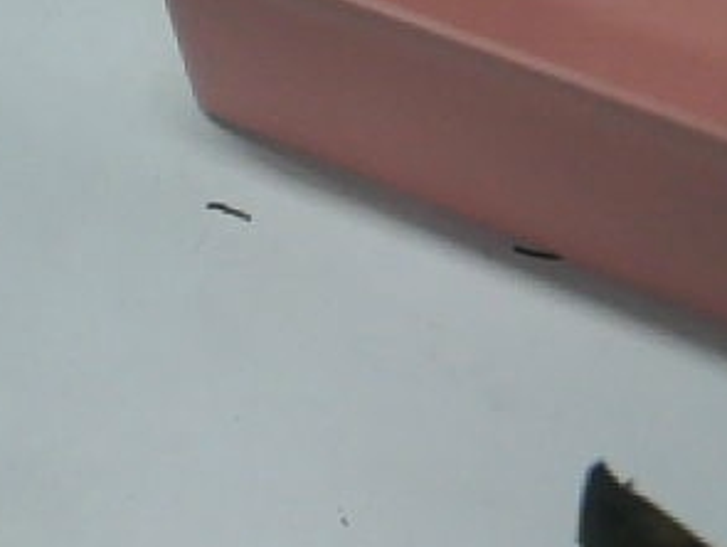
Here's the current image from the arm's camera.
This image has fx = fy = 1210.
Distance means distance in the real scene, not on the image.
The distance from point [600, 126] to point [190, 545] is 15.9cm.
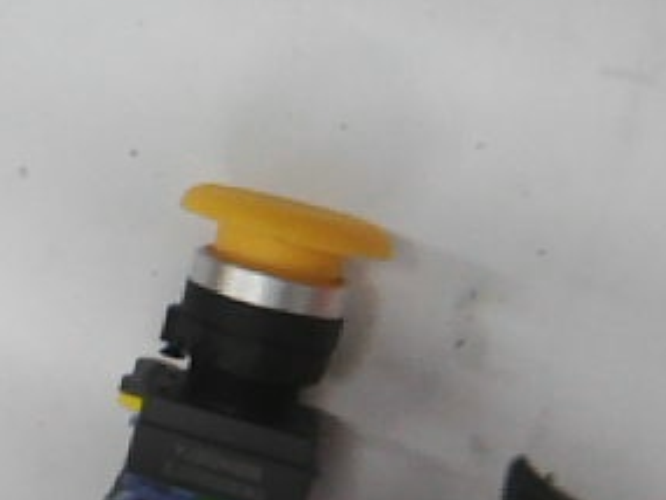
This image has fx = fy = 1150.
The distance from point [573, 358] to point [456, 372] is 2.2cm.
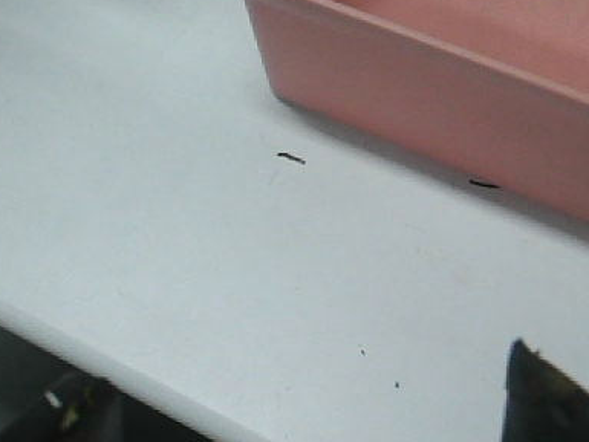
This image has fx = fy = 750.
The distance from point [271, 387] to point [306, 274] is 5.6cm.
